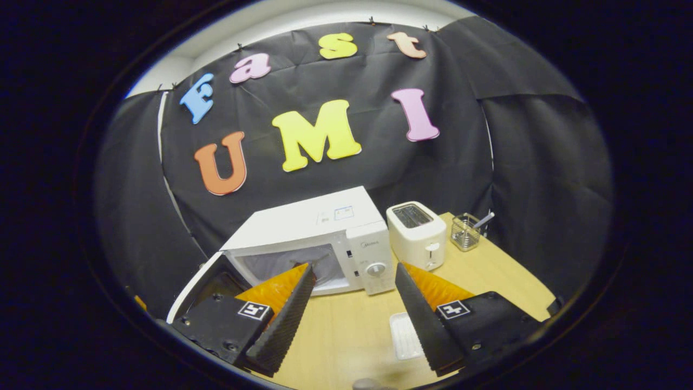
Is the spot at (265, 166) or is the spot at (327, 272) the farther one from the camera? -> the spot at (265, 166)
Is the spot at (367, 326) or is the spot at (208, 150) the farther one from the camera? -> the spot at (208, 150)
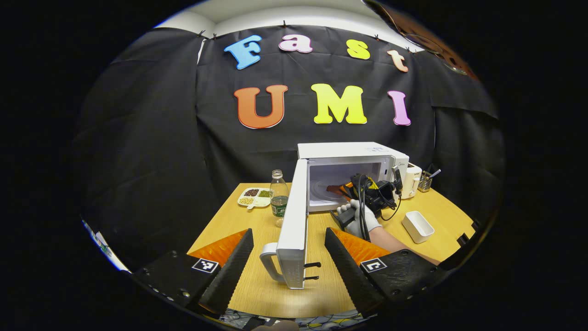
Is the oven at (353, 152) or is the spot at (291, 268) the farther one from the camera? -> the oven at (353, 152)
Is the spot at (181, 131) or is the spot at (393, 194) the farther one from the camera? -> the spot at (181, 131)
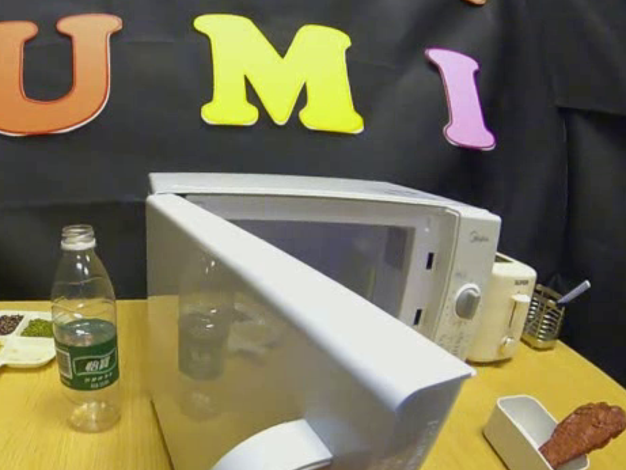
Is the spot at (451, 144) or is the spot at (139, 86) the farther one from the camera? -> the spot at (451, 144)
Is the spot at (112, 65) or is the door at (313, 368) the farther one from the camera? -> the spot at (112, 65)
